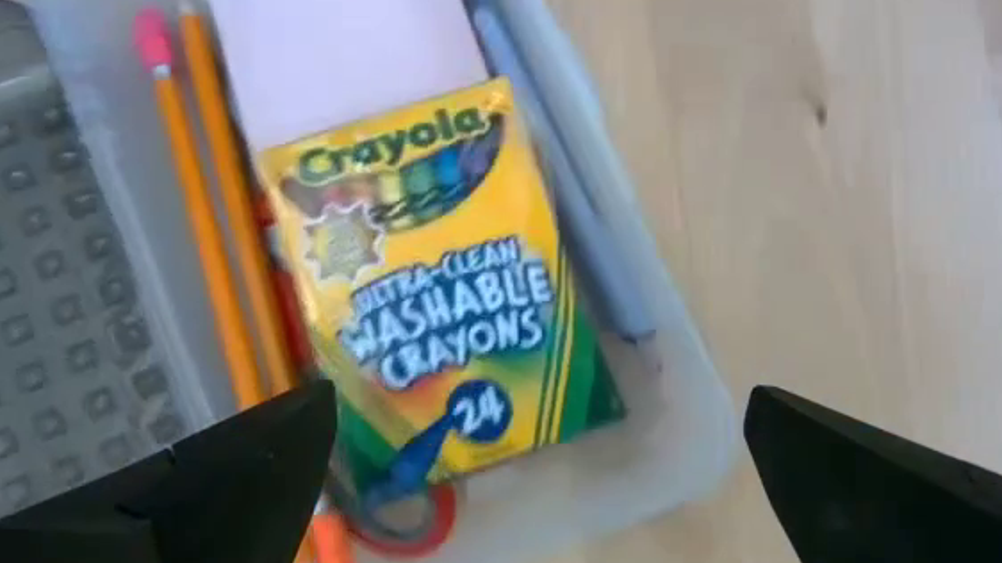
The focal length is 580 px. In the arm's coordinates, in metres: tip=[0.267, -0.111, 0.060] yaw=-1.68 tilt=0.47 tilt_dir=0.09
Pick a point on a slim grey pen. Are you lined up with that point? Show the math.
Slim grey pen: at (598, 255)
Going straight down, the gripper lands at: (546, 401)
Error right in the image ≈ 0.016 m
Error up in the image ≈ 0.044 m
Image right, in the arm's axes = (cos(yaw), sin(yaw)) = (cos(-1.68), sin(-1.68)) = (-0.109, -0.994)
Image up, in the arm's axes = (-sin(yaw), cos(yaw)) = (0.994, -0.109)
Move = error right * image right + error up * image up = 0.016 * (-0.109, -0.994) + 0.044 * (0.994, -0.109) = (0.042, -0.021) m
New position = tip + move = (0.267, -0.111) + (0.042, -0.021) = (0.309, -0.132) m
Distance to move = sqrt(0.042^2 + (-0.021)^2) = 0.047 m
Lined up (within 0.02 m)? 0.047 >= 0.02, so no
